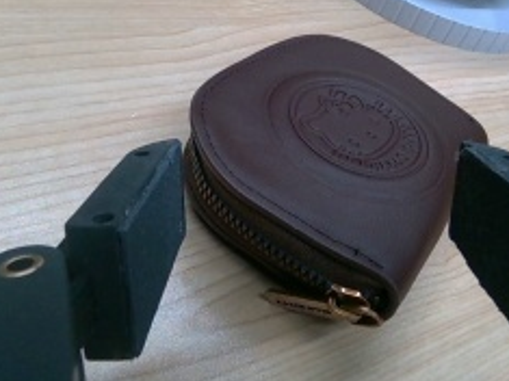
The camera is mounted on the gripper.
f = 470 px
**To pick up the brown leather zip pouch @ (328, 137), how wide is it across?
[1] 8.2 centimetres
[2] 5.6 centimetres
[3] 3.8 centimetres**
1

